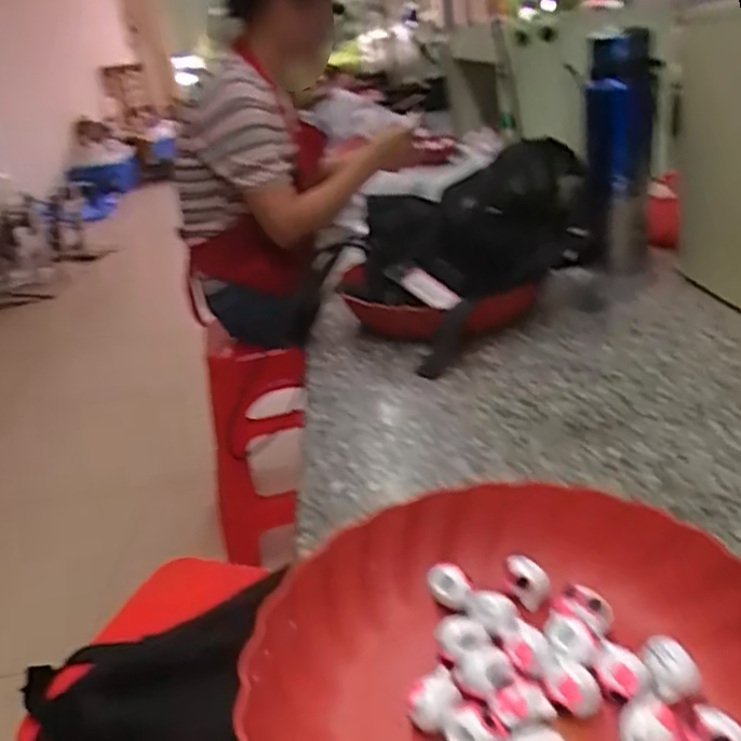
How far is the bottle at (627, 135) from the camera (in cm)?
79.5
